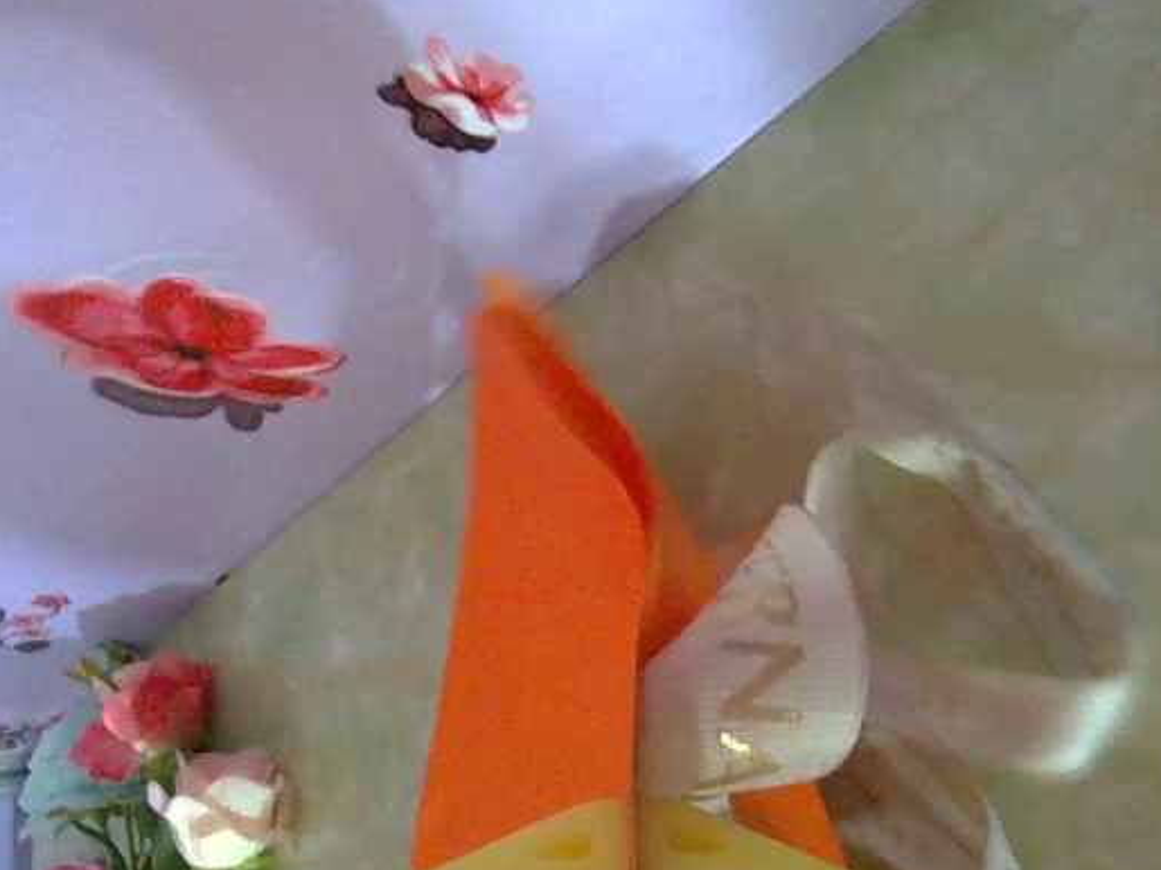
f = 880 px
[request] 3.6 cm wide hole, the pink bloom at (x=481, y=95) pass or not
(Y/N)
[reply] Y
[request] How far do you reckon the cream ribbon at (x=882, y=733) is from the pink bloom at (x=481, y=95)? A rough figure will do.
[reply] 22 cm
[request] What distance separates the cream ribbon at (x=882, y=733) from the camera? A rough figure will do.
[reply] 24 cm
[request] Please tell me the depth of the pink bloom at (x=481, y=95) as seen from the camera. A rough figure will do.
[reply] 27 cm
